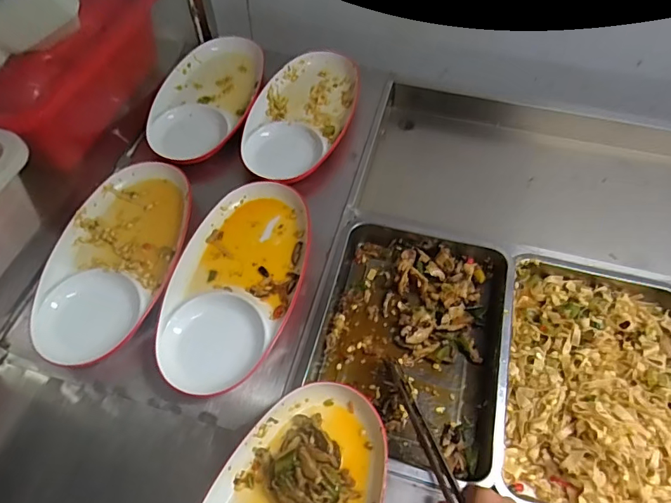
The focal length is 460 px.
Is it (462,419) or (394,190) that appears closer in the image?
(462,419)

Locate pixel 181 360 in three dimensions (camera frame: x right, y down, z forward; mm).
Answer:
(-204, 144, 611)

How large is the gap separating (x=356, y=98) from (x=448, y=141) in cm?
20.7

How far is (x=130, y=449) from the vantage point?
0.555 metres

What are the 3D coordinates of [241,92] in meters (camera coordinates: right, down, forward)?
(-0.188, -0.320, 0.926)

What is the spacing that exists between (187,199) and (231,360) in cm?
28.7

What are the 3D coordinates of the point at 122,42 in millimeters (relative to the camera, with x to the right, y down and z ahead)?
(-387, -379, 835)

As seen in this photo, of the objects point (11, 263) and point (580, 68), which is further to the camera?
point (580, 68)

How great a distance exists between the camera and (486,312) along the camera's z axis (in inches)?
27.30

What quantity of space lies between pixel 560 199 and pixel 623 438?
1.484ft

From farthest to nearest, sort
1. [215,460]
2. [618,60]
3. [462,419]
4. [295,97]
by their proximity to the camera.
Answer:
[618,60]
[295,97]
[462,419]
[215,460]

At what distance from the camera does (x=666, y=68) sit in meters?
1.376

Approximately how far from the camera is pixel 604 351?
2.035 feet

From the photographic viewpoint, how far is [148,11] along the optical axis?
2.852ft

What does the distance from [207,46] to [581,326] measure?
2.904 feet

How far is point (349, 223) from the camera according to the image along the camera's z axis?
2.434ft

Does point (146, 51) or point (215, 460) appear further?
point (146, 51)

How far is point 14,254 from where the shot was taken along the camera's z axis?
27.62 inches

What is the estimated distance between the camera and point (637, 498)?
532mm

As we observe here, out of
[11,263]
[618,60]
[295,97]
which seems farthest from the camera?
[618,60]

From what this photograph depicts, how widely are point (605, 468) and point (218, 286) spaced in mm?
544

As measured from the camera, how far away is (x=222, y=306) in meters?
0.621

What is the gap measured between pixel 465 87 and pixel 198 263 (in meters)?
1.218
